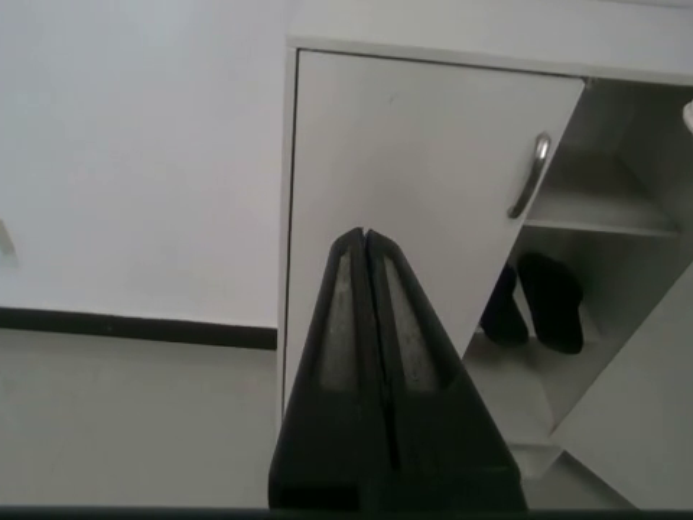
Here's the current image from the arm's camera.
Work out which of the point at 387,52 and the point at 503,241 is closer to the camera. The point at 387,52.
Depth check: which is nearer the camera, the point at 298,100 or the point at 553,445? The point at 298,100.
Please tell me the depth of the point at 327,119 as seen from the camera. In inches, please. Roughly 15.7 inches.
In this picture, how far from the camera is the point at 620,59? In inches, please. Roughly 16.0 inches.
